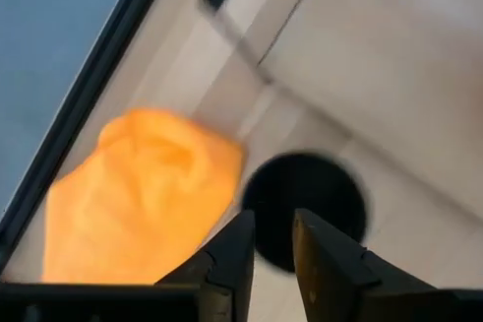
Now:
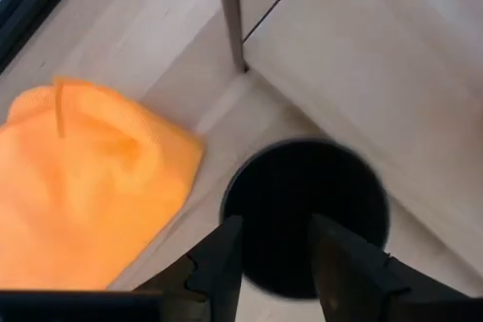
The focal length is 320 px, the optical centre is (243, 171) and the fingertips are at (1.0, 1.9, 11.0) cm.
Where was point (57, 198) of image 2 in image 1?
[137, 201]
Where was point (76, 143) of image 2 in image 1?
[146, 157]
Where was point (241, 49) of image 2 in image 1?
[260, 68]
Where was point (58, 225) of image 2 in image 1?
[139, 222]
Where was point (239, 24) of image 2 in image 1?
[251, 53]
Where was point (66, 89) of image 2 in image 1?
[136, 116]
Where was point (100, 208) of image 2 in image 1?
[169, 206]
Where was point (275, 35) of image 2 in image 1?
[290, 51]
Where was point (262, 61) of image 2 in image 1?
[281, 72]
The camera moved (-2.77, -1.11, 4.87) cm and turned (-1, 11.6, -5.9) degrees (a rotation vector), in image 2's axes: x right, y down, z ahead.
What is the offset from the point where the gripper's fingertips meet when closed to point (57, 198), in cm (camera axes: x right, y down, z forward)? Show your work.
Match in image 1: (137, 201)
Lens distortion: small
Without the rotation = (137, 201) rotated by (1, -11.6, 5.9) degrees = (56, 182)
Parallax in y = 182 - 198 = -16 px
Pixels from centre = 182 - 171 = 11 px
Depth = (focal length · move down - pixels from centre · move ahead) / parallax = (320 · (-1.11) - 11 · 4.87) / (-16) = (-355.2 - 53.57) / (-16) = -408.77 / (-16) = 25.5 cm
Right of the camera ≈ -15.0 cm
Down from the camera ≈ 2.2 cm
Offset = (right, down, depth) - fingertips = (-15.0, 2.2, 25.5) - (1.0, 1.9, 11.0) = (-16.0, 0.3, 14.5) cm
Between the fingers? no
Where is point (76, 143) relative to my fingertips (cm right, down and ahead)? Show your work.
Match in image 1: (146, 157)
Lens distortion: small
Without the rotation = (146, 157) rotated by (1, -11.6, 5.9) degrees = (72, 136)
Parallax in y = 136 - 143 = -7 px, too small to triangulate
Depth ≈ 23.6 cm
Right of the camera ≈ -12.5 cm
Down from the camera ≈ -2.1 cm
Offset = (right, down, depth) - fingertips = (-12.5, -2.1, 23.6) - (1.0, 1.9, 11.0) = (-13.5, -4.0, 12.6) cm
Between the fingers? no
